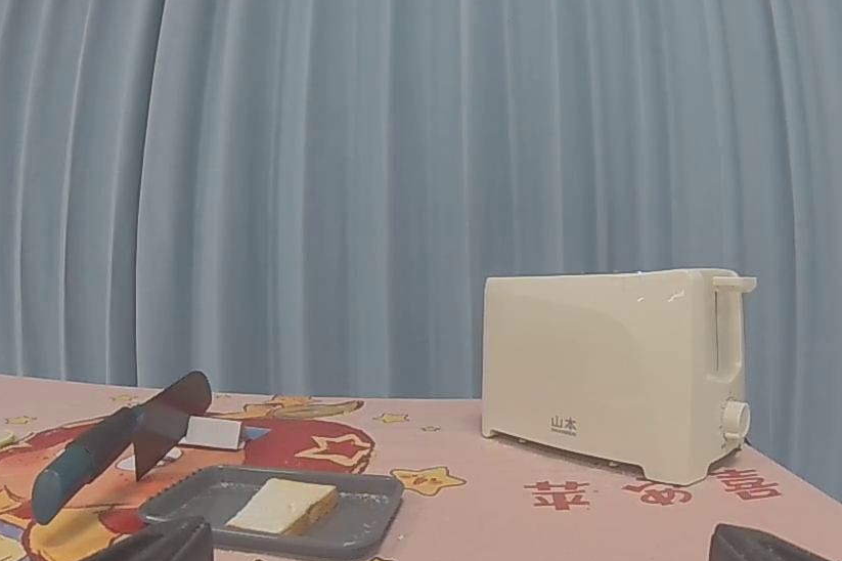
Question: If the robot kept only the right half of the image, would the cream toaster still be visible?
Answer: Yes

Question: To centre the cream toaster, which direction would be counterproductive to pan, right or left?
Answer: Left

